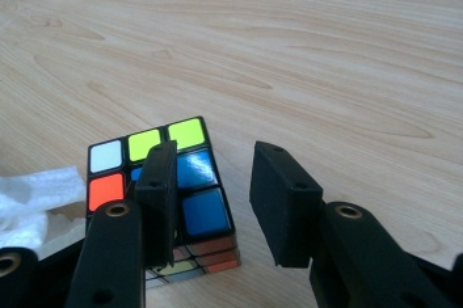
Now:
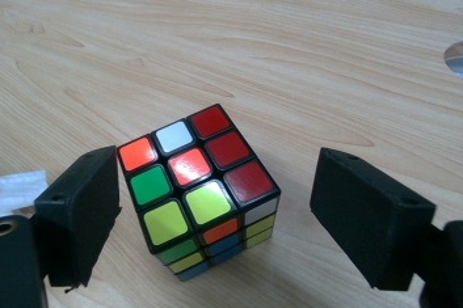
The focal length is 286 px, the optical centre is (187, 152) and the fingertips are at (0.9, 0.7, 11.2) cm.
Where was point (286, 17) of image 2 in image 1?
[319, 4]
